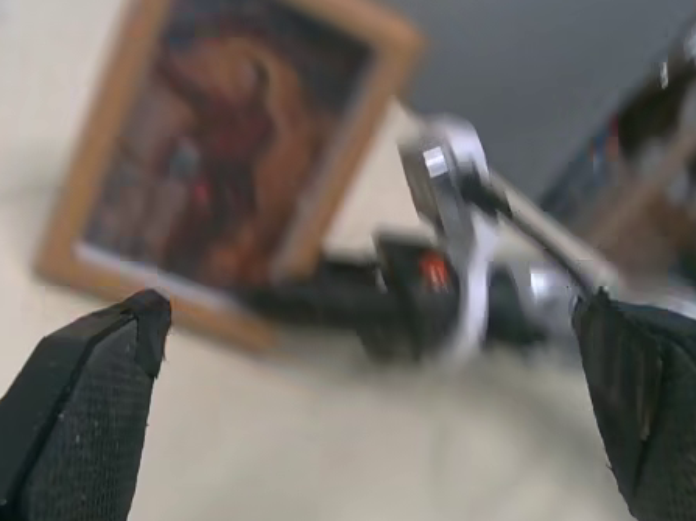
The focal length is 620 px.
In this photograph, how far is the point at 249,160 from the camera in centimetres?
27.2

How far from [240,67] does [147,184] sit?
0.213ft

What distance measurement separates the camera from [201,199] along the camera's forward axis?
0.898 ft

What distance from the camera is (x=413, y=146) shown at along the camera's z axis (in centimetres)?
28.9

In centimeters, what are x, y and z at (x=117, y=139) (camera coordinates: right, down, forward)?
(-9.8, -5.2, 25.6)

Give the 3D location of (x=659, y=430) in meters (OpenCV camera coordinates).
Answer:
(0.039, 0.021, 0.079)

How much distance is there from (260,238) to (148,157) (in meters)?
0.062

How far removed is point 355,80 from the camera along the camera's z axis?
26.7cm

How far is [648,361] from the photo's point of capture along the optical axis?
3.21 inches

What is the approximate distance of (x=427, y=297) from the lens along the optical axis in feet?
0.951

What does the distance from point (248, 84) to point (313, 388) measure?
0.485ft

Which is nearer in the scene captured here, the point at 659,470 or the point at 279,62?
the point at 659,470

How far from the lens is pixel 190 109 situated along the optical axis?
25.9 cm

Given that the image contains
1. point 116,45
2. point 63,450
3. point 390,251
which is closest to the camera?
point 63,450

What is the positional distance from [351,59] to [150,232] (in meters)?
0.117

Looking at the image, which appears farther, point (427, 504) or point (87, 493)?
point (427, 504)

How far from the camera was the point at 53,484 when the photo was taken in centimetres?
6.1

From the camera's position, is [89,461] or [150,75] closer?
[89,461]

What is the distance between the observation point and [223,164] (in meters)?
0.271

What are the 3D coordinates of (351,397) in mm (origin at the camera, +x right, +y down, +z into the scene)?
(1, 70, 314)

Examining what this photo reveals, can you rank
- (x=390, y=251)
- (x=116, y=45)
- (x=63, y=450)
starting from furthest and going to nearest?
(x=390, y=251) > (x=116, y=45) > (x=63, y=450)

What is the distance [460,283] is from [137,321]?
8.76 inches

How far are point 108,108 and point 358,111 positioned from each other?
0.106 meters
